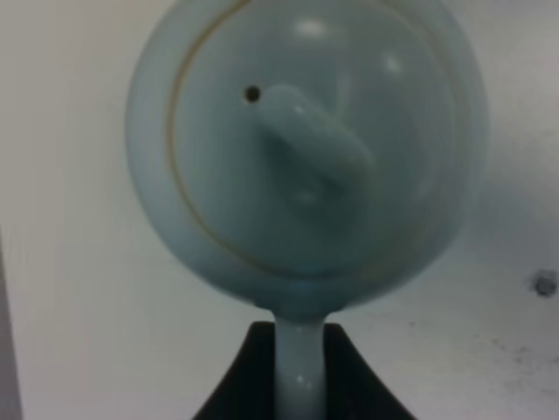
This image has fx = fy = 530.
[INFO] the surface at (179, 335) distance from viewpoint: 25.6cm
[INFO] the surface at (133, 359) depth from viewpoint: 26.8cm
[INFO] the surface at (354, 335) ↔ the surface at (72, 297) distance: 14.5cm
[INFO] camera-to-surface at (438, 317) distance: 22.8cm
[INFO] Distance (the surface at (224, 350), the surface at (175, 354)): 2.6cm
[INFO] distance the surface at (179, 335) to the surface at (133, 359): 3.1cm
